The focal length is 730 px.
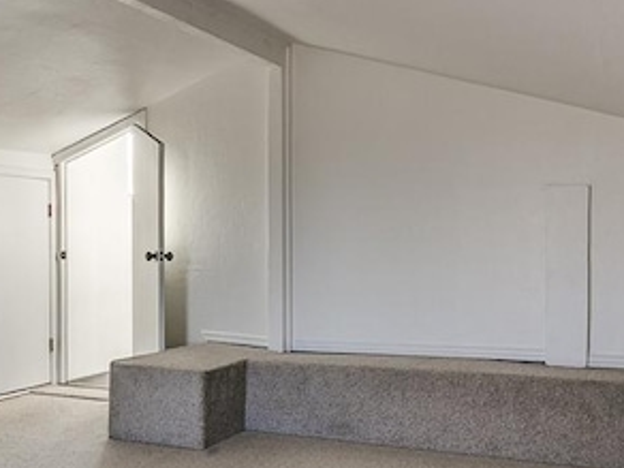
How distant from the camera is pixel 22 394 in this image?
18.0ft

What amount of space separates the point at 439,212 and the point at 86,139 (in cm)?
286

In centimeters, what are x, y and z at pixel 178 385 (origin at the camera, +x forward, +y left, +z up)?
(410, 74, -84)

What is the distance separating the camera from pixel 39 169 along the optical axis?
18.4 feet

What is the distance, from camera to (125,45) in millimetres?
4273

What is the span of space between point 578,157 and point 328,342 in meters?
1.92

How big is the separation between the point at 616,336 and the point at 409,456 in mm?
1342

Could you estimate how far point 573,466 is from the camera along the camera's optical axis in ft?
11.8

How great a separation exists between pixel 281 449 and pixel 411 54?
2.28 m

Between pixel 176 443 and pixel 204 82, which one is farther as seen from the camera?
pixel 204 82

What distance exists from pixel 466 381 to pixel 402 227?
1.08 meters

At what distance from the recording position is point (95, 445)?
13.6ft

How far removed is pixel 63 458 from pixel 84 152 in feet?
8.58

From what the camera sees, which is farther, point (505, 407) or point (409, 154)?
point (409, 154)

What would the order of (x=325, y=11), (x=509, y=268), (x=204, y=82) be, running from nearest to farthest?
(x=325, y=11), (x=509, y=268), (x=204, y=82)

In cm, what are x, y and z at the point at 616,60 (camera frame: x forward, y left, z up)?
(277, -119, 67)

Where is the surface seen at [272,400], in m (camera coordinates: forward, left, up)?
(4.37, 0.23, -0.99)

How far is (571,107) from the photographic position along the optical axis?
4.10 meters

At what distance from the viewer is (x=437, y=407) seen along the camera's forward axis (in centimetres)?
393

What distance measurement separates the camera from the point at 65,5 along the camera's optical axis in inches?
141

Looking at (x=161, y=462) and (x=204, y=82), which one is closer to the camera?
(x=161, y=462)

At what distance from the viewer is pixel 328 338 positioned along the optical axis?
15.4 feet

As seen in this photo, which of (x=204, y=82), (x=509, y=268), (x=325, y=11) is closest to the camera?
(x=325, y=11)
